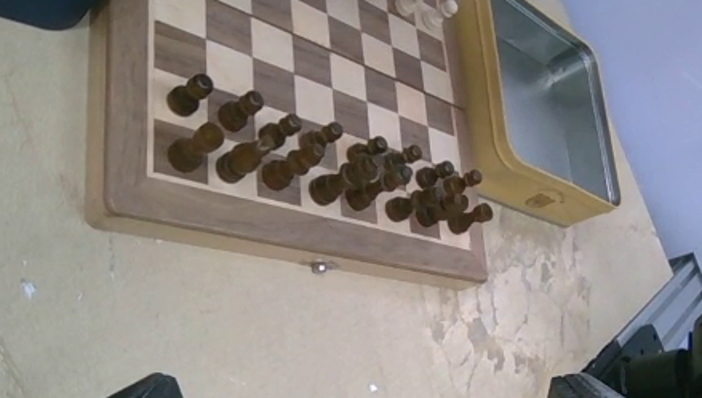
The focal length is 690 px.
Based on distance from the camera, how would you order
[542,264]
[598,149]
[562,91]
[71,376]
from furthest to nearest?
[562,91]
[598,149]
[542,264]
[71,376]

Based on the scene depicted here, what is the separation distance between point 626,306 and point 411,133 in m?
0.352

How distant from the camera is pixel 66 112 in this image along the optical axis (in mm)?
365

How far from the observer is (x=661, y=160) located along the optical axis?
84.5 centimetres

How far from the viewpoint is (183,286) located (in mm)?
373

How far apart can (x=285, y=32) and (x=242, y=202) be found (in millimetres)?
128

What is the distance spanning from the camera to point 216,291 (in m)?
0.384

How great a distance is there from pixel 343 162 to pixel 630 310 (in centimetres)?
42.1

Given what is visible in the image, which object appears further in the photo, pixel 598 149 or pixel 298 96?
pixel 598 149

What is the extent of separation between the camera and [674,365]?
0.577 m

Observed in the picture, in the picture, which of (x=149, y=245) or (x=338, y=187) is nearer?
(x=149, y=245)

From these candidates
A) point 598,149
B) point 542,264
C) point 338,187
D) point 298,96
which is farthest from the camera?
point 598,149

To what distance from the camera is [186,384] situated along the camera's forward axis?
1.160ft

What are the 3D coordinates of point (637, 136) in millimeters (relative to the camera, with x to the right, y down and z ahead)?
(364, -79, 858)

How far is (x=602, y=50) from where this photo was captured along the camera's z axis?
865 mm

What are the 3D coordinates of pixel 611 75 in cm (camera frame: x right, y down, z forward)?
(33.0, -15.5, 86.4)

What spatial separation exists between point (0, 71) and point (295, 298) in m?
0.192

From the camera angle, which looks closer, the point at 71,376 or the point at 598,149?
the point at 71,376

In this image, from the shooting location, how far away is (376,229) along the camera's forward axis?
17.73 inches

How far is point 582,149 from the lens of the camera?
0.688 meters

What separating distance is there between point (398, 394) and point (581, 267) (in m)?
0.299

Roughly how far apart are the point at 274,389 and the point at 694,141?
2.149ft

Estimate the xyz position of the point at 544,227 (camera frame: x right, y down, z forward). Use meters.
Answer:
(0.184, 0.027, 0.640)
